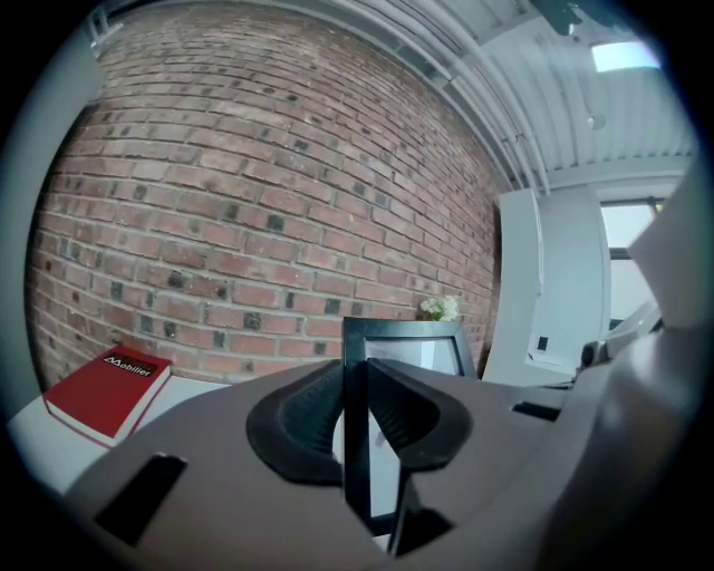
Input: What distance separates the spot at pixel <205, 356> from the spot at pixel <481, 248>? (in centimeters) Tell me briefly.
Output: From the spot at pixel <205, 356> to the spot at pixel <481, 248> it is 130.0 cm.
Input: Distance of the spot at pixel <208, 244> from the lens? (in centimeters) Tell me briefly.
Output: The spot at pixel <208, 244> is at a depth of 29.0 cm.
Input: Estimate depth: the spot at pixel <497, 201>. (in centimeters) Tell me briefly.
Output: The depth of the spot at pixel <497, 201> is 106.8 cm.
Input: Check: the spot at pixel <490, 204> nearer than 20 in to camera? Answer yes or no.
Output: No
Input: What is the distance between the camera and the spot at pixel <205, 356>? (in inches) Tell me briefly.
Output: Looking through the camera, the spot at pixel <205, 356> is about 11.4 in away.
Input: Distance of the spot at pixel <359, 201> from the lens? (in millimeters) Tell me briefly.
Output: The spot at pixel <359, 201> lies at roughly 461 mm from the camera.
